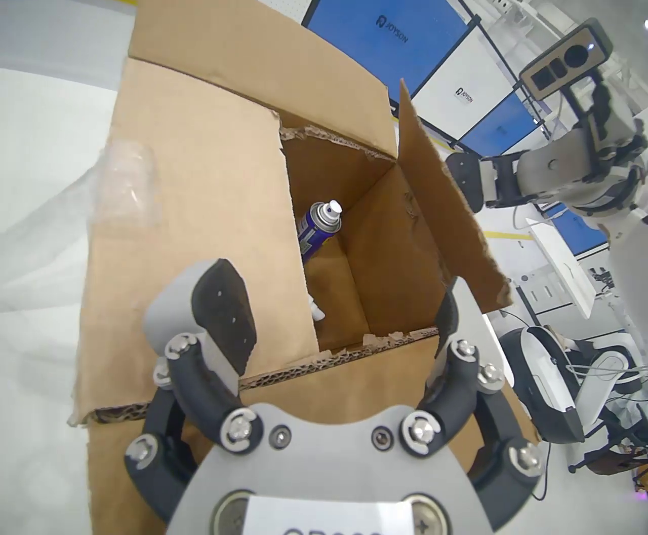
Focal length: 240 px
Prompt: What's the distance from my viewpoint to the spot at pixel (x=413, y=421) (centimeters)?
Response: Approx. 5.7 centimeters.

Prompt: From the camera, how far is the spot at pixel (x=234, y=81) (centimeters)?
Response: Approx. 20.5 centimeters.

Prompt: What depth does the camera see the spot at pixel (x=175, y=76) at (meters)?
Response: Approx. 0.173 meters.

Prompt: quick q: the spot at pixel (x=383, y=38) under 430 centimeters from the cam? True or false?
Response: True.

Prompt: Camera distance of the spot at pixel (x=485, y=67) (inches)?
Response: Approx. 103.3 inches.

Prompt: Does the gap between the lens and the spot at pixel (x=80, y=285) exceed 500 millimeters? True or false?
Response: False.

